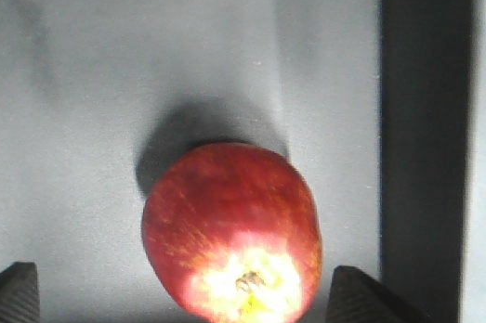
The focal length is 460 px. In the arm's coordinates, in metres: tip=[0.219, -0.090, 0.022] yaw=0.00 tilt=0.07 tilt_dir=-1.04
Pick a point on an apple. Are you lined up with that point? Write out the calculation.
Apple: pixel (230, 225)
Spot straight below the gripper: (184, 203)
Error right in the picture ≈ 0.016 m
Error up in the picture ≈ -0.002 m
Picture right, in the arm's axes = (cos(yaw), sin(yaw)) = (cos(0.00), sin(0.00)) = (1.000, 0.000)
Picture up, in the arm's axes = (-sin(yaw), cos(yaw)) = (0.000, 1.000)
Move = error right · picture right + error up · picture up = 0.016 · (1.000, 0.000) + (-0.002) · (0.000, 1.000) = (0.016, -0.002) m
Goal = tip + move = (0.219, -0.090) + (0.016, -0.002) = (0.235, -0.092) m
Length of the move = √(0.016² + (-0.002)²) = 0.016 m
Lined up (within 0.02 m)? 0.016 < 0.02, so yes
